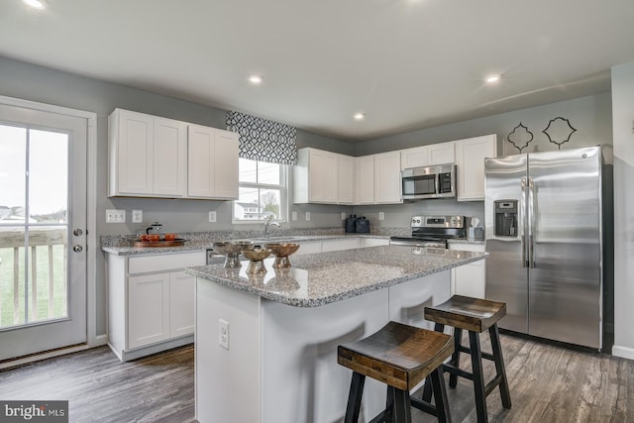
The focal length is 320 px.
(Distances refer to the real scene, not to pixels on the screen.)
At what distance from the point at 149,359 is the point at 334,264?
1.89m

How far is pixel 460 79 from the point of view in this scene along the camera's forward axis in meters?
2.95

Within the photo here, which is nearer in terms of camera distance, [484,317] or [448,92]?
[484,317]

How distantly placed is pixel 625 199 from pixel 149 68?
411 cm

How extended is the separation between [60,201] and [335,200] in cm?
318

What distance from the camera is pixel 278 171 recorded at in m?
4.57

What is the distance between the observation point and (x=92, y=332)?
113 inches

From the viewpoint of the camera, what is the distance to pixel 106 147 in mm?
2988

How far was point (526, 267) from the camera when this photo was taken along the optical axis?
3053 millimetres

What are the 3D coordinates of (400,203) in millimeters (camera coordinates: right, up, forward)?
(1247, 118, 4836)

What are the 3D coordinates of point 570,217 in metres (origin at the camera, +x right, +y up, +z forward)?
(2.21, -0.05, 2.84)

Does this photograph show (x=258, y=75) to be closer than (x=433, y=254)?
No

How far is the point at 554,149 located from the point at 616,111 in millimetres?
855

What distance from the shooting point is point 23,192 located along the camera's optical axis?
260 centimetres

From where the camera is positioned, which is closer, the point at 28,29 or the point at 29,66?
the point at 28,29

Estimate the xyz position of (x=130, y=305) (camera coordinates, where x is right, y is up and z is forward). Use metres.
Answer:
(-1.48, -0.75, 2.57)

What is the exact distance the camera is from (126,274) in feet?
8.41

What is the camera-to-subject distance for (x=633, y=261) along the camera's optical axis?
2.65 m

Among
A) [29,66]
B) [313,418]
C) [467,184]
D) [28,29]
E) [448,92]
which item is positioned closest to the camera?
[313,418]

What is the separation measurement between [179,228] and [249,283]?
2.41 m

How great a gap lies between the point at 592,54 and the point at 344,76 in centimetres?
192

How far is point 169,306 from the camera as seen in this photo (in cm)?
278

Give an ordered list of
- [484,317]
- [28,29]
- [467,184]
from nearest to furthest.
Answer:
[484,317] → [28,29] → [467,184]
